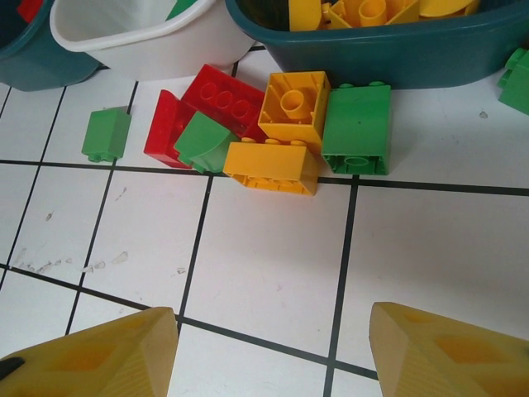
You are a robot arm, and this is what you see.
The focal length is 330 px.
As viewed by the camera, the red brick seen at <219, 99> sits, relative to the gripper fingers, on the left.
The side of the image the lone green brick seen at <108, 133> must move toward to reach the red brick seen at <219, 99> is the right.
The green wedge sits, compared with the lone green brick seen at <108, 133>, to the right in the photo.
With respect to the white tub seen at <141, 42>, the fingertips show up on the right side of the frame.
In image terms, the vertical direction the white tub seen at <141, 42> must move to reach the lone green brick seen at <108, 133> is down.
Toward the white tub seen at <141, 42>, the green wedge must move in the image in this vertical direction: up.
